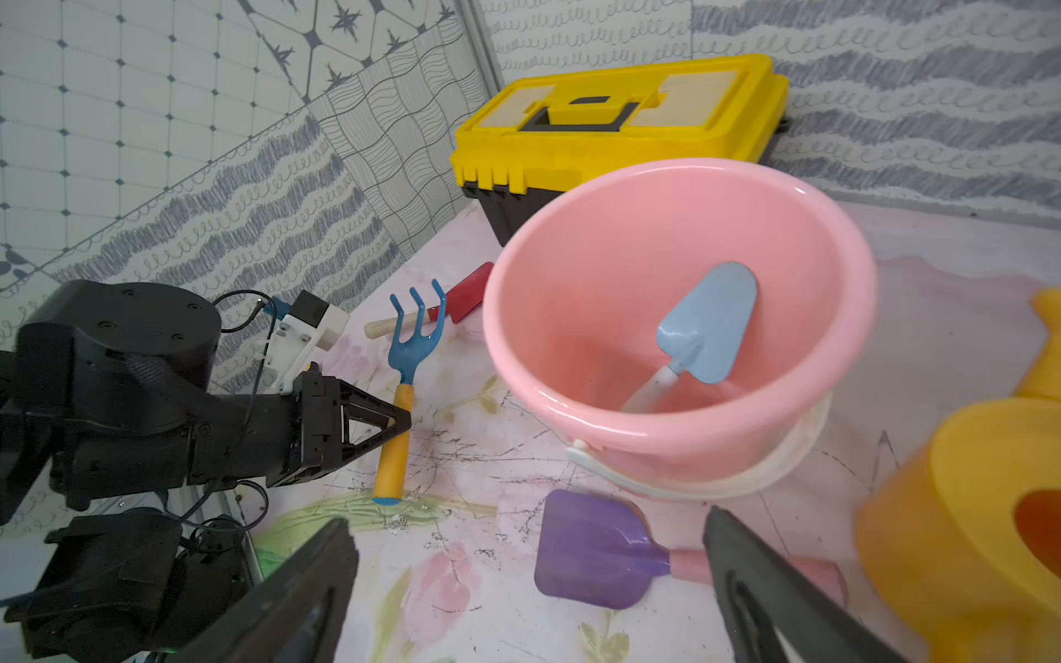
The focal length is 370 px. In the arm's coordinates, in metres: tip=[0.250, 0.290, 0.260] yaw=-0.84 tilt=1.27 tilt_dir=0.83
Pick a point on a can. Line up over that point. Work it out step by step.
Can: pixel (947, 504)
Spot straight below the gripper: (626, 656)
Offset right in the image ≈ 0.162 m
Offset up in the image ≈ 0.036 m
Image right, in the arm's axes = (cos(yaw), sin(yaw)) = (cos(-0.84), sin(-0.84)) = (0.667, -0.745)
Image up, in the arm's axes = (-sin(yaw), cos(yaw)) = (0.745, 0.667)
Move = offset right × image right + offset up × image up = 0.162 × (0.667, -0.745) + 0.036 × (0.745, 0.667) = (0.135, -0.097) m
New position = tip + move = (0.250, 0.290) + (0.135, -0.097) = (0.385, 0.193) m
Length of the move = √(0.135² + (-0.097)²) = 0.166 m
Lined up to begin with (within 0.02 m)? 0.166 ≥ 0.02, so no
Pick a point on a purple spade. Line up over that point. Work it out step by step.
Purple spade: pixel (592, 551)
Spot straight below the gripper: (626, 656)
Offset right in the image ≈ -0.015 m
Offset up in the image ≈ 0.061 m
Image right, in the arm's axes = (cos(yaw), sin(yaw)) = (cos(-0.84), sin(-0.84)) = (0.667, -0.745)
Image up, in the arm's axes = (-sin(yaw), cos(yaw)) = (0.745, 0.667)
Move = offset right × image right + offset up × image up = -0.015 × (0.667, -0.745) + 0.061 × (0.745, 0.667) = (0.035, 0.052) m
New position = tip + move = (0.250, 0.290) + (0.035, 0.052) = (0.285, 0.342) m
Length of the move = √(0.035² + 0.052²) = 0.063 m
Lined up to begin with (within 0.02 m)? 0.063 ≥ 0.02, so no
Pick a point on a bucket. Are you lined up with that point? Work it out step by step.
Bucket: pixel (573, 322)
Spot straight below the gripper: (626, 656)
Offset right in the image ≈ 0.000 m
Offset up in the image ≈ 0.222 m
Image right, in the arm's axes = (cos(yaw), sin(yaw)) = (cos(-0.84), sin(-0.84)) = (0.667, -0.745)
Image up, in the arm's axes = (-sin(yaw), cos(yaw)) = (0.745, 0.667)
Move = offset right × image right + offset up × image up = 0.000 × (0.667, -0.745) + 0.222 × (0.745, 0.667) = (0.165, 0.148) m
New position = tip + move = (0.250, 0.290) + (0.165, 0.148) = (0.415, 0.438) m
Length of the move = √(0.165² + 0.148²) = 0.222 m
Lined up (within 0.02 m)? 0.222 ≥ 0.02, so no
